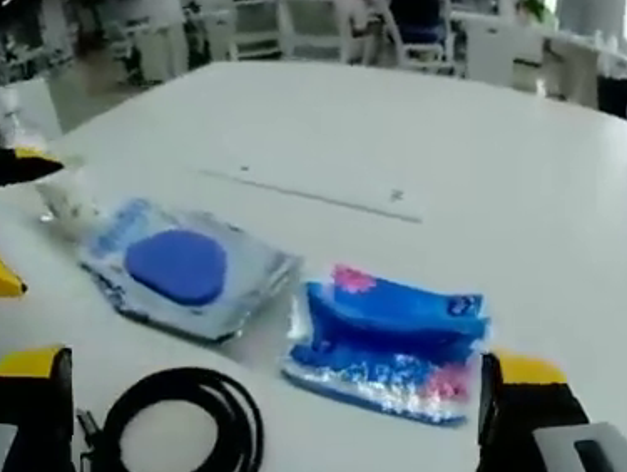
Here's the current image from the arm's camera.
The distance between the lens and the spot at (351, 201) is 39 cm.
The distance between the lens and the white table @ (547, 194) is 38 cm.
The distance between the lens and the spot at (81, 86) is 381 cm.
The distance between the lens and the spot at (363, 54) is 239 cm.
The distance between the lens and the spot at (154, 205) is 36 cm.
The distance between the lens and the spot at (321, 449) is 19 cm.
